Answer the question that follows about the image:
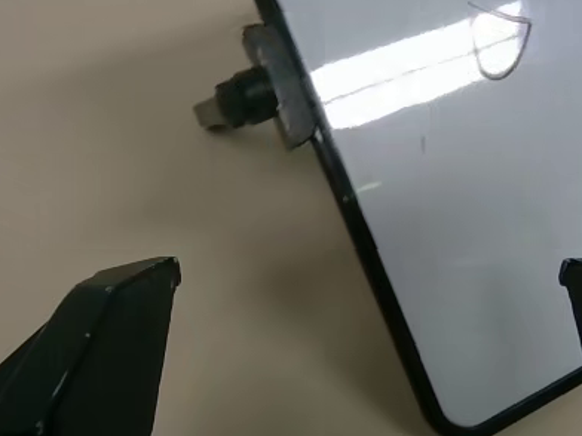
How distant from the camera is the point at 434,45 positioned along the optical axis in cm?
13.2

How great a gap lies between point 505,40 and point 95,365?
4.55 inches

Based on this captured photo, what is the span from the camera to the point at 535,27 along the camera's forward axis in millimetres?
137

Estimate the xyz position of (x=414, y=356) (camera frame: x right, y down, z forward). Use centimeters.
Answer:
(2.8, 3.1, 12.9)

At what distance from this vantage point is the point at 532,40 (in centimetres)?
13.7

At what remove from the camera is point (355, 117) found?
0.128 m

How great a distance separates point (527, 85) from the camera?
137 mm

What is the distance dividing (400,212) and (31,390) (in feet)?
0.282

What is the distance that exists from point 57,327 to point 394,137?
83 mm

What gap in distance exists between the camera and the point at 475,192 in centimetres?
13.3

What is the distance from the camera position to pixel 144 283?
88 millimetres

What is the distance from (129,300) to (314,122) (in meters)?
0.057

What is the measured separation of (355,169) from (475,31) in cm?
4.4

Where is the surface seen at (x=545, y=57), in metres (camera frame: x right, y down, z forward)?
(0.061, -0.039, 0.138)

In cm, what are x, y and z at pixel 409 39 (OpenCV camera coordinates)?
(2.7, -4.0, 13.1)

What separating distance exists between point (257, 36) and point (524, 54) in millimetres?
66

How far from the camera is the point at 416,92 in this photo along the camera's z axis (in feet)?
0.431

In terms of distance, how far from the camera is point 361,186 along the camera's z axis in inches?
5.04
